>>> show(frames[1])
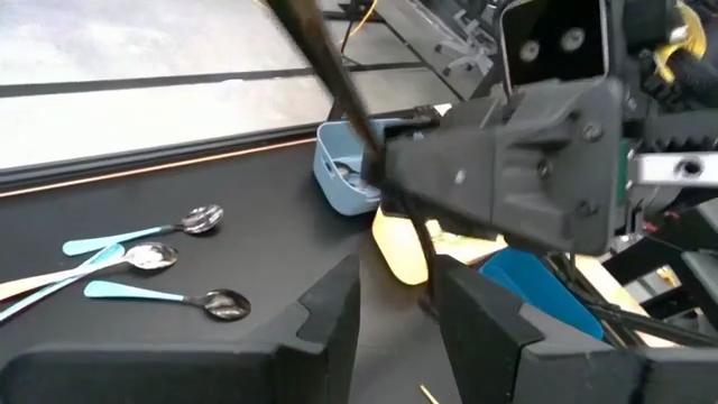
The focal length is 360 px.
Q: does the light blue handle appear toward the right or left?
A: Left
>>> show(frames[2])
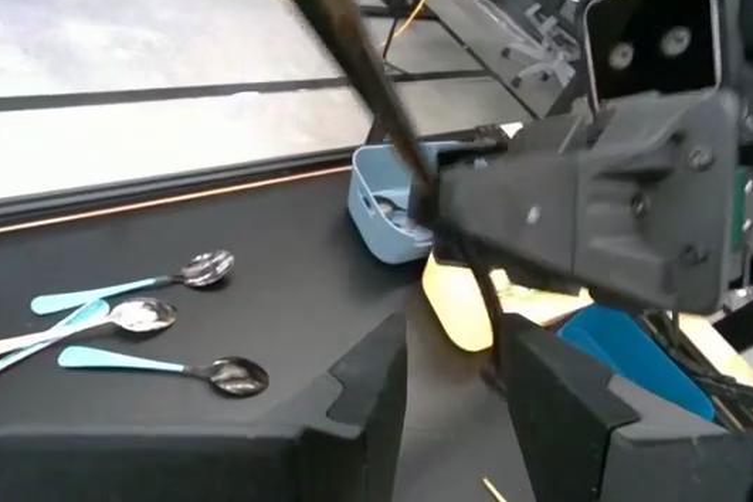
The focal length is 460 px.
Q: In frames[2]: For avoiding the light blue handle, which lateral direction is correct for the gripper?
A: Right
